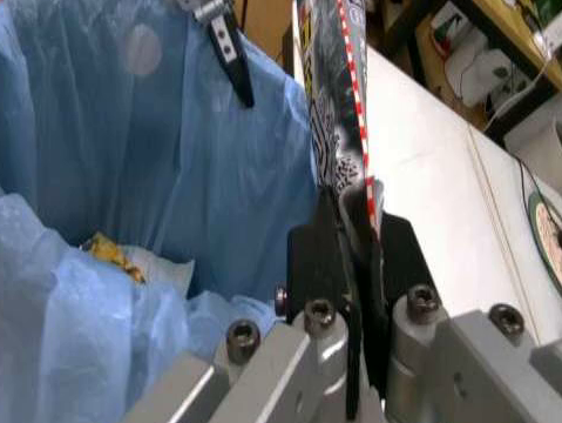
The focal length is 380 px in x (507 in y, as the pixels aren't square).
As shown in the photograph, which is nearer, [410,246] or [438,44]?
[410,246]

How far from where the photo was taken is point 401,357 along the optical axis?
0.090 m

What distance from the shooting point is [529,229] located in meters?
0.710

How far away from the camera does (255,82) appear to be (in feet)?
1.122

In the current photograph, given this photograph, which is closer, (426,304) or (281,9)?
(426,304)

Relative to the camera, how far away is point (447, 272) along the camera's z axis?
51.1 centimetres

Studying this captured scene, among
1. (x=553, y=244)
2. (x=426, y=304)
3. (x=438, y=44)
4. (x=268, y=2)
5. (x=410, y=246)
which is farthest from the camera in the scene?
(x=438, y=44)

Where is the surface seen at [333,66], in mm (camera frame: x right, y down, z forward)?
(19, -38, 133)

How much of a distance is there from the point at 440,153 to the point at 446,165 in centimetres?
1.7

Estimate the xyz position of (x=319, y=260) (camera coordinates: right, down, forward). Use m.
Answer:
(0.011, 0.010, 0.105)

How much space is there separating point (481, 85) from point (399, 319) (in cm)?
290.3

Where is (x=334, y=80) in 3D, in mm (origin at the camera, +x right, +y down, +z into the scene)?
(19, -34, 132)

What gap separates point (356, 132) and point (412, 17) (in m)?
1.375

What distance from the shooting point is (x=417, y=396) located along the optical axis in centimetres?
9.1

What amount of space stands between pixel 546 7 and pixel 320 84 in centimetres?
265.6

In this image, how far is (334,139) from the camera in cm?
12.9

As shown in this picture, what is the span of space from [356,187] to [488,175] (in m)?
0.683

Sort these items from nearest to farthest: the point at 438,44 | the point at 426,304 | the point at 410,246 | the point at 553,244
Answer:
the point at 426,304
the point at 410,246
the point at 553,244
the point at 438,44

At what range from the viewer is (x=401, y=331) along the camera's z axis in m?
0.088

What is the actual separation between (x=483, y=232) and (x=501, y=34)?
40.39 inches

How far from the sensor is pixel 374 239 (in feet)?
0.358

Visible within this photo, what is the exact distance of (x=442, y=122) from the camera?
669mm
